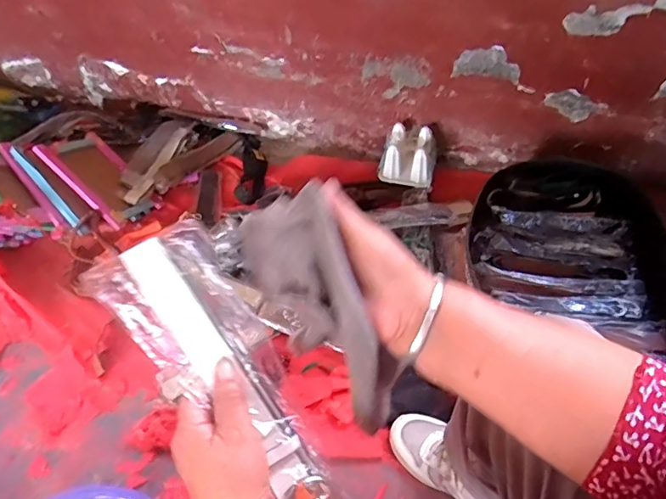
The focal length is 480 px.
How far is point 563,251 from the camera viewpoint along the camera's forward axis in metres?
0.891

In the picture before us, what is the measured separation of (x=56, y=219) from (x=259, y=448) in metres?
0.857

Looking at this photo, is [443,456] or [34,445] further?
[34,445]

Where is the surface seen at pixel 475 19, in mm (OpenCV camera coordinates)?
(274, -440, 902)

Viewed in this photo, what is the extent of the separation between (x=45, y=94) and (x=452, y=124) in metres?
1.123

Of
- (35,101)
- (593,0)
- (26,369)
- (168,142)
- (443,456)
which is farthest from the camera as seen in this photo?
(35,101)

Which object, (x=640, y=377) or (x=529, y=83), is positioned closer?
(x=640, y=377)

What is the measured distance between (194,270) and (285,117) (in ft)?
3.046

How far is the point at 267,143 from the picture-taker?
1.281 m

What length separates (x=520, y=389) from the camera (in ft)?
1.051

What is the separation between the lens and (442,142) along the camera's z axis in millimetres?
1155

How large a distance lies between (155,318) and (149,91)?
1.073 meters

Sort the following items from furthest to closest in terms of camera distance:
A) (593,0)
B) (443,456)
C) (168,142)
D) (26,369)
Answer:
(168,142) → (26,369) → (593,0) → (443,456)

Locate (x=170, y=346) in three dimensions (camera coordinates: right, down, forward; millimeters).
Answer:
(-118, 71, 361)

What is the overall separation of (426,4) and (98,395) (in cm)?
91.9

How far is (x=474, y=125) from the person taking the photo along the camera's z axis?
1.097 metres

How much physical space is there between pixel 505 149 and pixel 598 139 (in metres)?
0.202

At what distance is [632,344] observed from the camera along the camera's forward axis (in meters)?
0.758

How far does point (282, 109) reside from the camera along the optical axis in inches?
47.66

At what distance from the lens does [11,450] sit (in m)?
0.858

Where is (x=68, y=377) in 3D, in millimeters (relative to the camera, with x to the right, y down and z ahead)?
(-455, 221, 870)

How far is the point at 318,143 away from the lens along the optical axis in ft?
4.139
